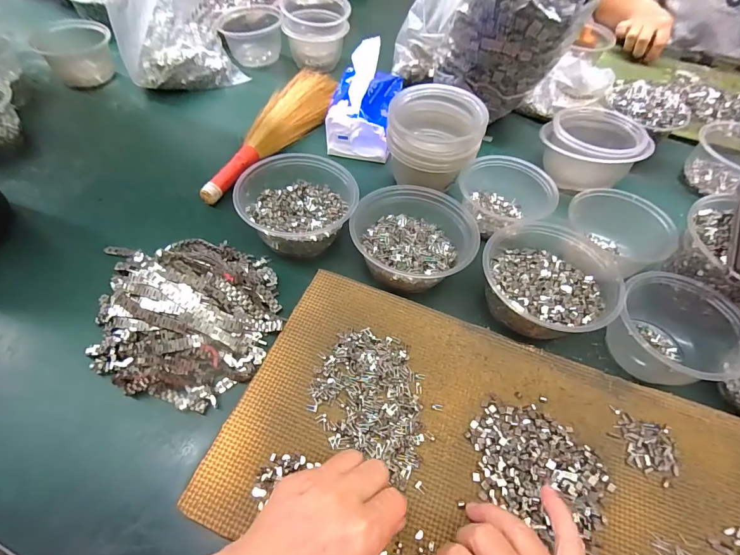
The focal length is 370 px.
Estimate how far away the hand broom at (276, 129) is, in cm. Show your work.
Edges: (199, 195), (334, 79)
True size: about 25.7 cm
Size in the image = sqrt((334 - 199)^2 + (195 - 79)^2) = 178 px
Distance = focal length * true size / size in the image = 370 * 25.7 / 178 = 53.4 cm
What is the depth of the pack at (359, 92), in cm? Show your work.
Edges: (379, 36), (353, 159)
True size: about 18.3 cm
Size in the image = sqrt((379 - 353)^2 + (159 - 36)^2) = 126 px
Distance = focal length * true size / size in the image = 370 * 18.3 / 126 = 53.7 cm
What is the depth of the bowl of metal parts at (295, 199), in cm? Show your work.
Edges: (232, 198), (359, 198)
True size: about 15.0 cm
Size in the image = 359 - 232 = 127 px
Distance = focal length * true size / size in the image = 370 * 15.0 / 127 = 43.7 cm
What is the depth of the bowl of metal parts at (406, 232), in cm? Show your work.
Edges: (350, 236), (480, 236)
True size: about 14.6 cm
Size in the image = 480 - 350 = 130 px
Distance = focal length * true size / size in the image = 370 * 14.6 / 130 = 41.6 cm
